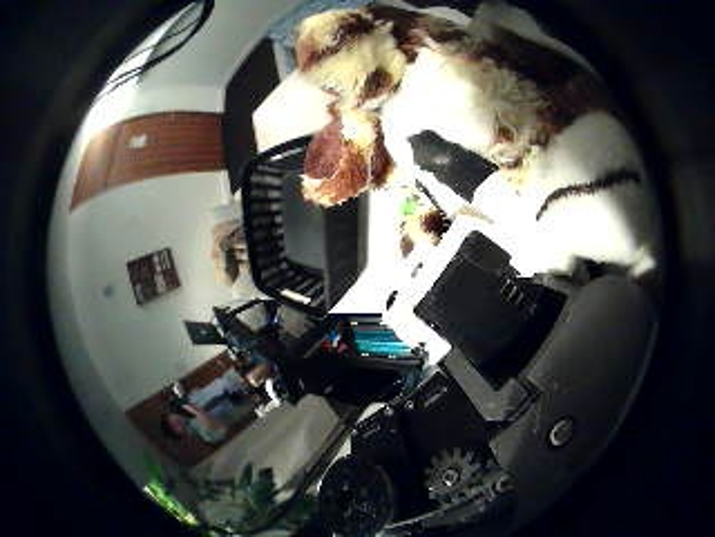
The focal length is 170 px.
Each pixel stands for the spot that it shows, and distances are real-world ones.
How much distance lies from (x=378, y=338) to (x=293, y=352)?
561 mm

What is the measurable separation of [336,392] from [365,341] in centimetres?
120.1

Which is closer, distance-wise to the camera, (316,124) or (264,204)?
(316,124)

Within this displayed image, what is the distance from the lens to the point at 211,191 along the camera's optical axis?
6.193ft

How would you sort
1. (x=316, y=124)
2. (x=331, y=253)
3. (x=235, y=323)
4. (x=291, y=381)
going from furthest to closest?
(x=235, y=323) → (x=291, y=381) → (x=316, y=124) → (x=331, y=253)

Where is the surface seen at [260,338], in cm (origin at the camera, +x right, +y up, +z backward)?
(-57.4, -45.5, -89.0)

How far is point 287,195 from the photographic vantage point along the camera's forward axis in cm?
46.6

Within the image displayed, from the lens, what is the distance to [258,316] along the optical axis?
2303 mm

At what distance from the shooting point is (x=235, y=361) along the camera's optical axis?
1071 mm

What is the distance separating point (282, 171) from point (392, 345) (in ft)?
2.085

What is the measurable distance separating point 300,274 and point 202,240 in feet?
7.569

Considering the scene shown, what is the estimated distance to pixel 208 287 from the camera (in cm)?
181.1

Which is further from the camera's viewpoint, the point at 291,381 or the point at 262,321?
the point at 262,321

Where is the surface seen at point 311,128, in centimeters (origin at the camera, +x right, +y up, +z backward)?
(-11.5, 36.5, -36.8)

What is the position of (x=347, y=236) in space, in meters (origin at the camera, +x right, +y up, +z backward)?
(-0.015, 0.059, -0.348)

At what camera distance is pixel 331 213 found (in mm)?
281

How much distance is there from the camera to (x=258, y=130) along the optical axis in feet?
1.522

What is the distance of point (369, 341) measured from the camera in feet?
1.758

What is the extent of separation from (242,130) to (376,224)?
9.022 ft

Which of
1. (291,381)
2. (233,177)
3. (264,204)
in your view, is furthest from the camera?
(233,177)

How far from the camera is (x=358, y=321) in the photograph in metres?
0.539

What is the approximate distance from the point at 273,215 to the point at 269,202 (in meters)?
0.044

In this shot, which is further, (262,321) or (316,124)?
(262,321)
